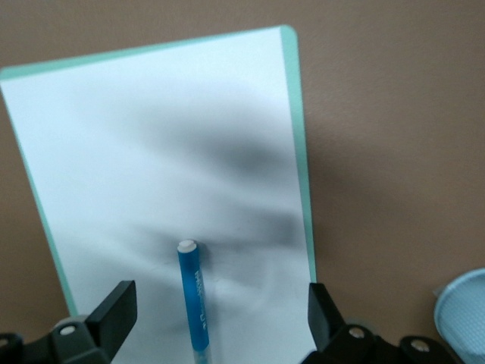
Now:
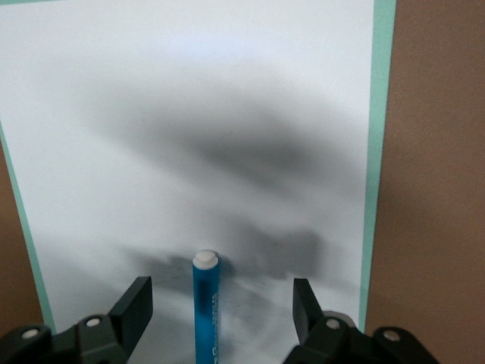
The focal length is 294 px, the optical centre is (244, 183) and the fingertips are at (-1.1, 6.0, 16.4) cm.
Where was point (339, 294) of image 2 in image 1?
[291, 260]
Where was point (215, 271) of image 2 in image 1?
[195, 253]
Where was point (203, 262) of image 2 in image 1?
[184, 247]
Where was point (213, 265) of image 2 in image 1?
[192, 249]
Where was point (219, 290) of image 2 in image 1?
[201, 267]
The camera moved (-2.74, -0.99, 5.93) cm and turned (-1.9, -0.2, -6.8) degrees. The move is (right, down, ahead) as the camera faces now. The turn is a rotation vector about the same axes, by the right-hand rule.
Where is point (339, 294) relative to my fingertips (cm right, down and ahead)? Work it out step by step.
In image 1: (291, 260)
Lens distortion: small
With the camera's turn undone = (291, 260) rotated by (1.9, 0.2, 6.8) degrees = (283, 255)
Parallax in x = 283 - 339 = -56 px
Pixels from centre = 283 - 244 = 39 px
Depth = (focal length · move right - pixels from centre · move ahead) / parallax = (294 · (-2.74) - 39 · 5.93) / (-56) = (-805.56 - 231.27) / (-56) = -1036.83 / (-56) = 18.5 cm
Right of the camera = (x - centre x) · depth / focal length = (339 - 244) · 18.5 / 294 = 6.0 cm
Down from the camera = (y - centre y) · depth / focal length = (294 - 183) · 18.5 / 294 = 7.0 cm
Offset = (right, down, depth) - fingertips = (6.0, 7.0, 18.5) - (-1.1, 6.0, 16.4) = (7.1, 1.0, 2.1) cm
Between the fingers? no
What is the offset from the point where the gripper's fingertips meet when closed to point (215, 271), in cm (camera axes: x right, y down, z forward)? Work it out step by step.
In image 1: (195, 253)
Lens distortion: small
With the camera's turn undone = (195, 253) rotated by (1.9, 0.2, 6.8) degrees = (189, 237)
Parallax in y = 237 - 271 = -34 px
Pixels from centre = 237 - 183 = 54 px
Depth = (focal length · move down - pixels from centre · move ahead) / parallax = (294 · (-0.99) - 54 · 5.93) / (-34) = (-291.06 - 320.22) / (-34) = -611.28 / (-34) = 18.0 cm
Right of the camera = (x - centre x) · depth / focal length = (215 - 244) · 18.0 / 294 = -1.8 cm
Down from the camera = (y - centre y) · depth / focal length = (271 - 183) · 18.0 / 294 = 5.4 cm
Offset = (right, down, depth) - fingertips = (-1.8, 5.4, 18.0) - (-1.1, 6.0, 16.4) = (-0.7, -0.6, 1.6) cm
Between the fingers? no
